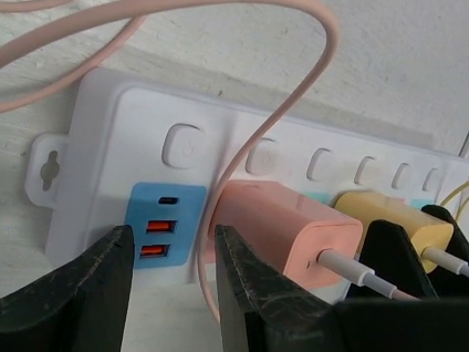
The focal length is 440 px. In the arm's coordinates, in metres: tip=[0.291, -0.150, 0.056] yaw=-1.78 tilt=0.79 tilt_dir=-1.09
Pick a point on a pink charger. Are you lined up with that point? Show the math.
Pink charger: pixel (284, 237)
Going straight down, the gripper lands at: (157, 224)
Gap right in the picture ≈ 0.027 m
Gap up in the picture ≈ 0.002 m
Picture right, in the arm's axes = (cos(yaw), sin(yaw)) = (cos(-1.78), sin(-1.78)) = (-0.208, -0.978)
Picture up, in the arm's axes = (-sin(yaw), cos(yaw)) = (0.978, -0.208)
Move = gap right × picture right + gap up × picture up = 0.027 × (-0.208, -0.978) + 0.002 × (0.978, -0.208) = (-0.004, -0.027) m
New position = tip + move = (0.291, -0.150) + (-0.004, -0.027) = (0.287, -0.177) m
Distance to move = √((-0.004)² + (-0.027)²) = 0.027 m
Lined up (within 0.02 m)? 0.027 ≥ 0.02, so no
